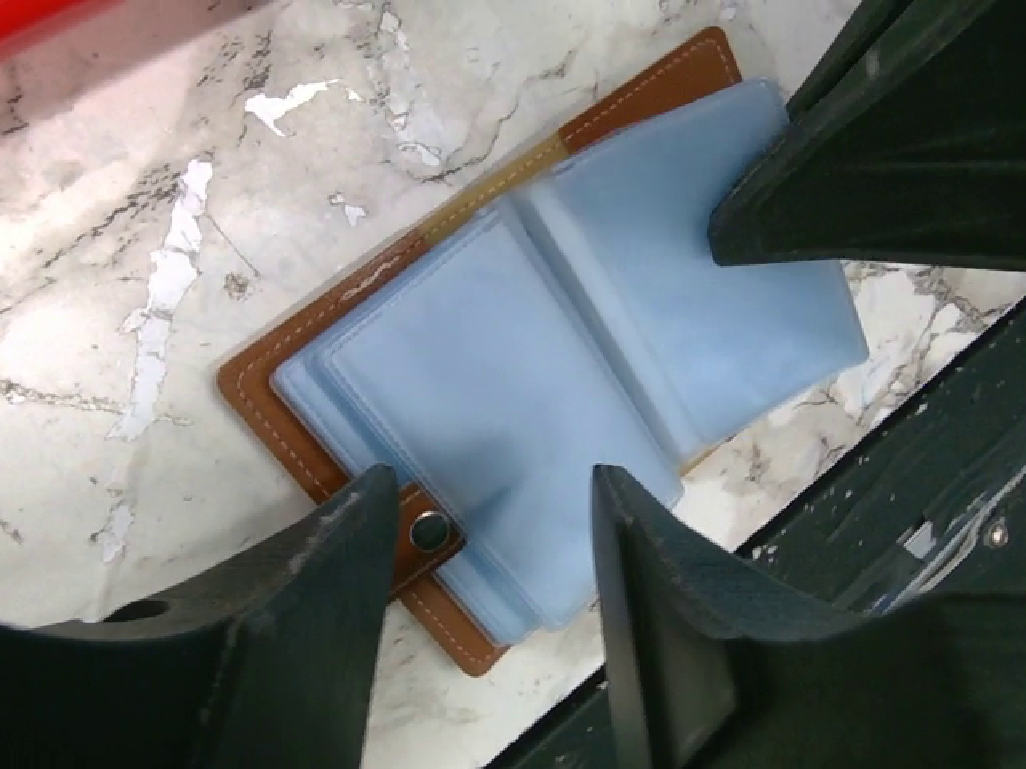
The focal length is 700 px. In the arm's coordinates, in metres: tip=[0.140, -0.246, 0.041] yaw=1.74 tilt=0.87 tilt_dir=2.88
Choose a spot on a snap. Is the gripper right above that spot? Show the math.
Snap: at (432, 531)
Spot straight below the gripper: (468, 466)
Error right in the picture ~ -0.009 m
Error up in the picture ~ -0.015 m
Picture right, in the arm's axes = (cos(yaw), sin(yaw)) = (cos(1.74), sin(1.74)) = (-0.168, 0.986)
Picture up, in the arm's axes = (-sin(yaw), cos(yaw)) = (-0.986, -0.168)
Move = error right * picture right + error up * picture up = -0.009 * (-0.168, 0.986) + (-0.015) * (-0.986, -0.168) = (0.016, -0.006) m
Target = tip + move = (0.140, -0.246) + (0.016, -0.006) = (0.156, -0.252) m
Length of the move = sqrt(0.016**2 + (-0.006)**2) = 0.017 m
Lined up (within 0.02 m)? 0.017 < 0.02, so yes
